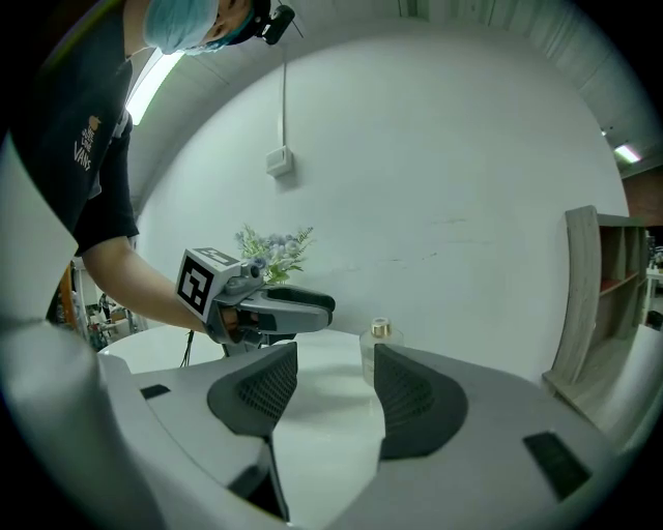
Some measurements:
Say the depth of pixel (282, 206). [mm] Around 555 mm.
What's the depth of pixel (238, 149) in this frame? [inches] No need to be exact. Depth: 26 in.
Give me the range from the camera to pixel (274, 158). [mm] Maybe 508 mm.
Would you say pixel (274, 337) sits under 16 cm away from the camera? No
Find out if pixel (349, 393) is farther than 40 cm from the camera No
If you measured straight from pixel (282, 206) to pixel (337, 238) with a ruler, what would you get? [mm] Roughly 255 mm.
